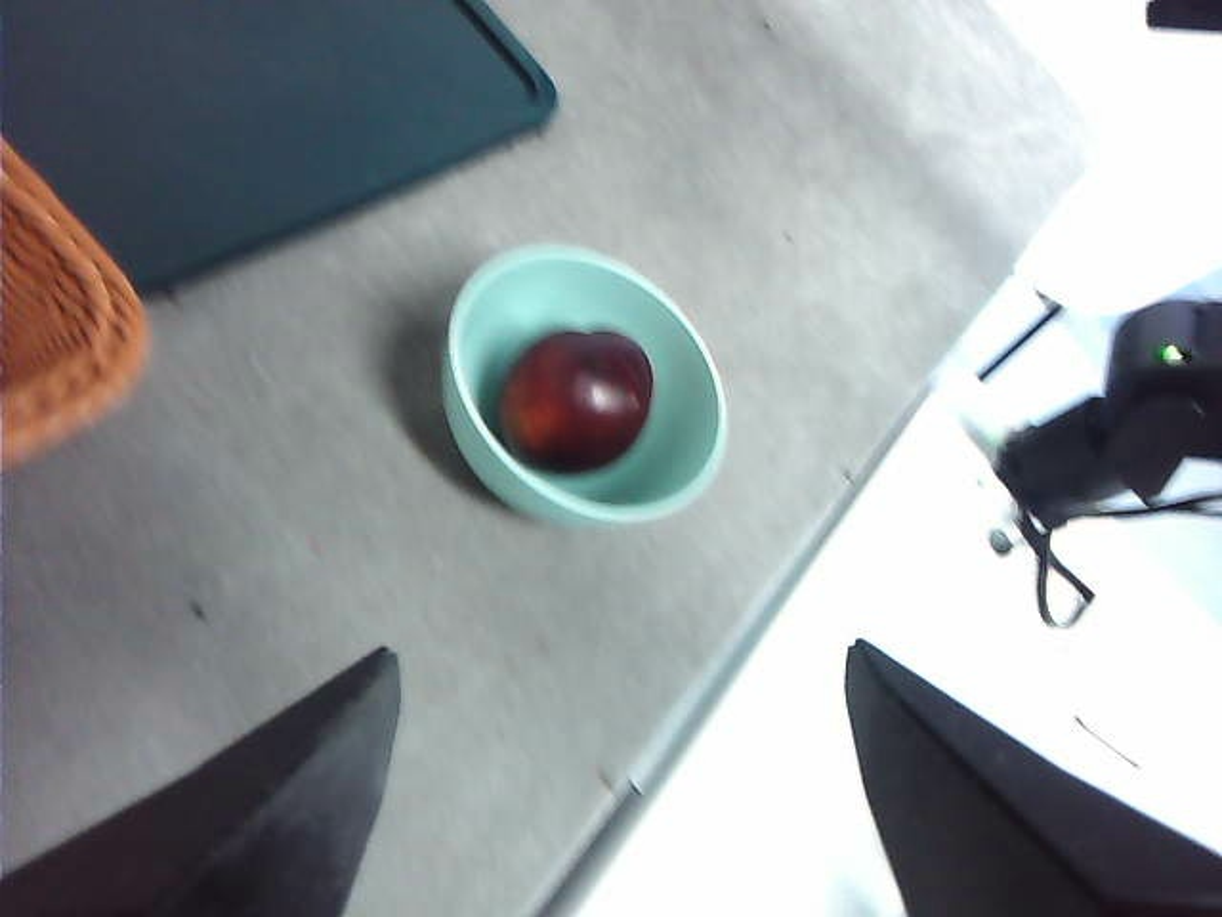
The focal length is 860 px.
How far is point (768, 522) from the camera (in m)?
0.429
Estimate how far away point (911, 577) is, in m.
0.462
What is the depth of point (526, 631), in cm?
34.3
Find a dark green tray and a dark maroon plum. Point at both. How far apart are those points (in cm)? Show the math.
Dark green tray: pixel (231, 115), depth ≈ 36.9 cm
Dark maroon plum: pixel (575, 400), depth ≈ 33.6 cm
Gap across the image ≈ 19.1 cm
Depth gap = 36.9 - 33.6 = 3.3 cm
Distance = √(gap across the image² + depth gap²) = √(19.1² + 3.3²) = 19.4 cm
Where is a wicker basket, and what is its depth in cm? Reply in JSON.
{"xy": [58, 325], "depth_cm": 25.5}
